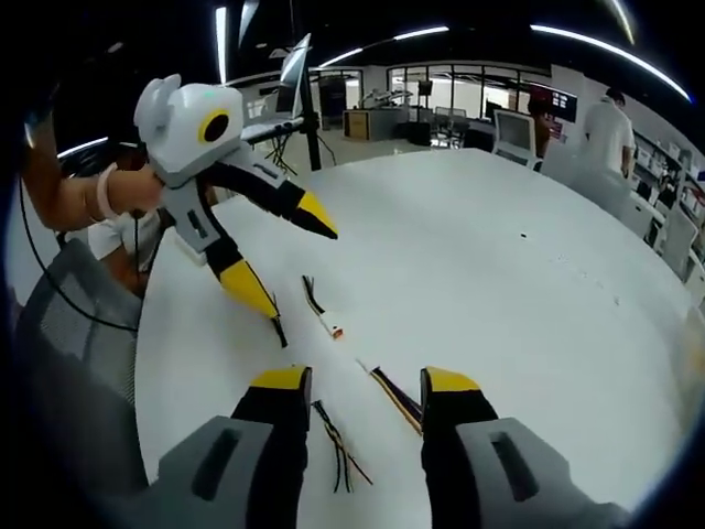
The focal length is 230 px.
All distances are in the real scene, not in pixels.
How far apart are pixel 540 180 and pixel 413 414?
2.736 ft

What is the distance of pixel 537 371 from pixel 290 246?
341mm

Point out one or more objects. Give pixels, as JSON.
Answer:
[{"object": "monitor", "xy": [293, 67]}, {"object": "connector cable", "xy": [315, 306]}]

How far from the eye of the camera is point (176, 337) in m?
0.201

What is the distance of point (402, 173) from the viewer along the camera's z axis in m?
0.545

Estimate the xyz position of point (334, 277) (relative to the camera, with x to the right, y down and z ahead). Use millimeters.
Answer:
(-29, 11, 270)

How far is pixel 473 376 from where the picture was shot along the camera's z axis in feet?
0.547

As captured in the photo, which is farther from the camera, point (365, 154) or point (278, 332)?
point (365, 154)

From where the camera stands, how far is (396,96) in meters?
4.244

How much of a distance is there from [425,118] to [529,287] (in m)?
5.420

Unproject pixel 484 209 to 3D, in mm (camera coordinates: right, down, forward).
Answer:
(237, -110, 388)

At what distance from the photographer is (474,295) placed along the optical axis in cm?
23.4

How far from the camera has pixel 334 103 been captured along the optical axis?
468.2 centimetres

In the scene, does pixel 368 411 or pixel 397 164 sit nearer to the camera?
pixel 368 411

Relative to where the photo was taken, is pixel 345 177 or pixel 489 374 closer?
pixel 489 374

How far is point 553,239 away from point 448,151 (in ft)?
1.999

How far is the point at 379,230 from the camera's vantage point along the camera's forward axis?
34.1 cm

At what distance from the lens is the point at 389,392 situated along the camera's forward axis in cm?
16.2
